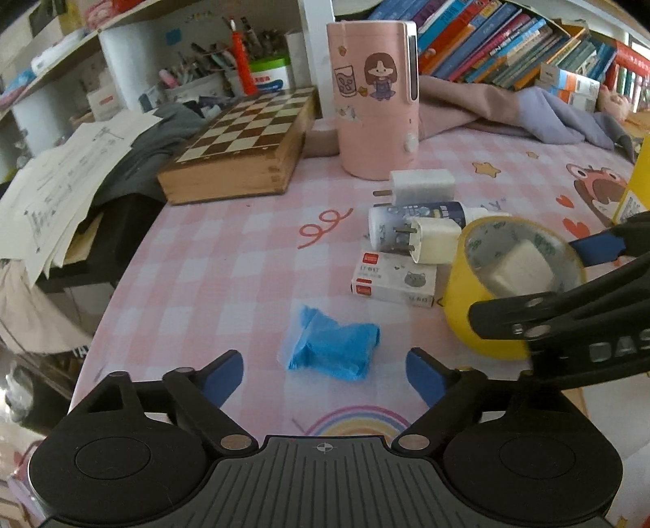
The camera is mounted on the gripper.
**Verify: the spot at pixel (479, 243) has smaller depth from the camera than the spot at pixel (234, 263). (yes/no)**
Yes.

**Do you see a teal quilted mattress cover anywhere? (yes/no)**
No.

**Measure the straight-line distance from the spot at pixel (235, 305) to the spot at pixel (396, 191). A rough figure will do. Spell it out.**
One hundred forty-eight millimetres.

